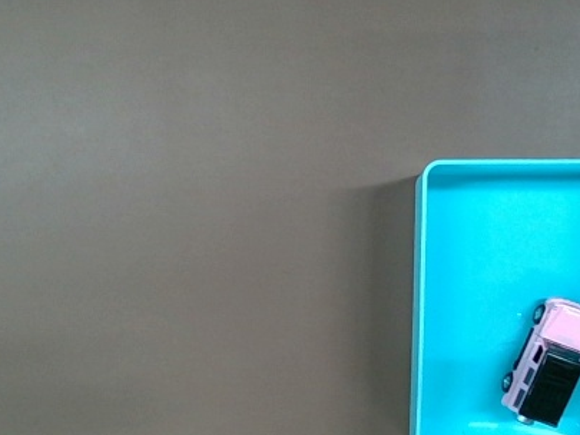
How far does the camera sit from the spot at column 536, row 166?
49.0 cm.
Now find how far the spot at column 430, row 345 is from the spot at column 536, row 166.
21.0 cm.
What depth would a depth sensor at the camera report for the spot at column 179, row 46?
56.8 cm.
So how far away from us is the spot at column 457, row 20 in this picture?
54.8 cm.
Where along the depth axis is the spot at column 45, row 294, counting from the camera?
59.8 cm.
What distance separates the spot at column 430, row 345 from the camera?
57.0 cm.
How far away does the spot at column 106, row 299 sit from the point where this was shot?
59.4 cm.
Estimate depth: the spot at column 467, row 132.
55.4 cm.
